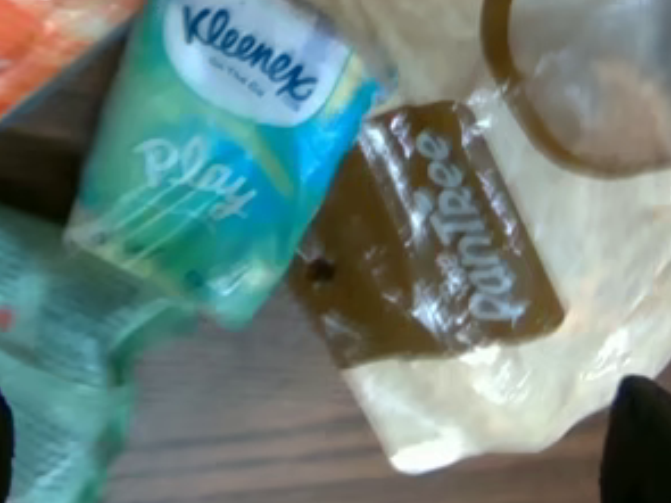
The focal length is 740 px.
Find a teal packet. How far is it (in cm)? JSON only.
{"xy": [239, 101], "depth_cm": 15.0}
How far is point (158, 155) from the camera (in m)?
0.156
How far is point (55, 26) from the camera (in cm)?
15.2
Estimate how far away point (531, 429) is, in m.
0.210
